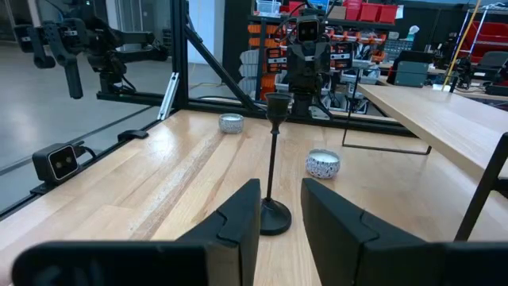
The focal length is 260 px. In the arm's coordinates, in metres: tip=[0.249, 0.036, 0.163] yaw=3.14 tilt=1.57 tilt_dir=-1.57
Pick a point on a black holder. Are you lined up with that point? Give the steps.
Black holder: at (275, 214)
Where the gripper would land, going straight down: below the picture
Error right in the picture ~ 0.027 m
Error up in the picture ~ 0.194 m
Picture right, in the arm's axes = (cos(yaw), sin(yaw)) = (cos(3.14), sin(3.14)) = (-1.000, 0.002)
Picture up, in the arm's axes = (-sin(yaw), cos(yaw)) = (-0.002, -1.000)
Move = error right * picture right + error up * picture up = 0.027 * (-1.000, 0.002) + 0.194 * (-0.002, -1.000) = (-0.027, -0.194) m
New position = tip + move = (0.249, 0.036) + (-0.027, -0.194) = (0.222, -0.158) m
Length of the move = sqrt((-0.027)**2 + (-0.194)**2) = 0.196 m
Lined up (within 0.02 m)? 0.196 >= 0.02, so no
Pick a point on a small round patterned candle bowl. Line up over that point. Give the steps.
Small round patterned candle bowl: at (323, 160)
Where the gripper would land, going straight down: below the picture
Error right in the picture ~ 0.116 m
Error up in the picture ~ 0.317 m
Picture right, in the arm's axes = (cos(yaw), sin(yaw)) = (cos(3.14), sin(3.14)) = (-1.000, 0.002)
Picture up, in the arm's axes = (-sin(yaw), cos(yaw)) = (-0.002, -1.000)
Move = error right * picture right + error up * picture up = 0.116 * (-1.000, 0.002) + 0.317 * (-0.002, -1.000) = (-0.117, -0.317) m
New position = tip + move = (0.249, 0.036) + (-0.117, -0.317) = (0.132, -0.281) m
Length of the move = sqrt((-0.117)**2 + (-0.317)**2) = 0.338 m
Lined up to begin with (within 0.02 m)? 0.338 >= 0.02, so no
